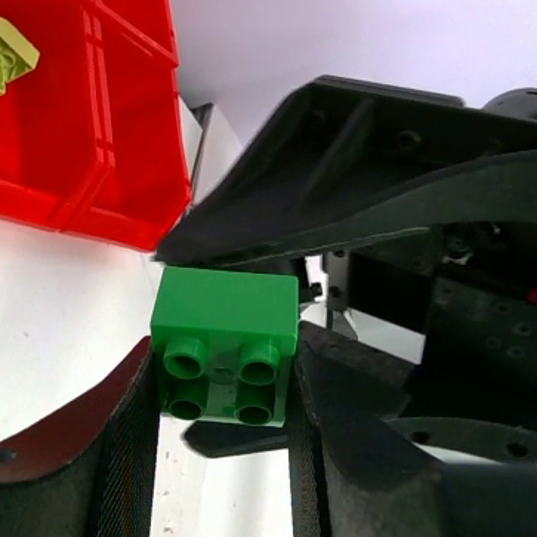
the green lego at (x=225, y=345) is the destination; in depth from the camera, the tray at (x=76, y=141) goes closer
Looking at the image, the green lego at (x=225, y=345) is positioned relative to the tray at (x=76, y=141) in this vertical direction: down.
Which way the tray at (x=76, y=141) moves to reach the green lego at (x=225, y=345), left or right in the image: right.
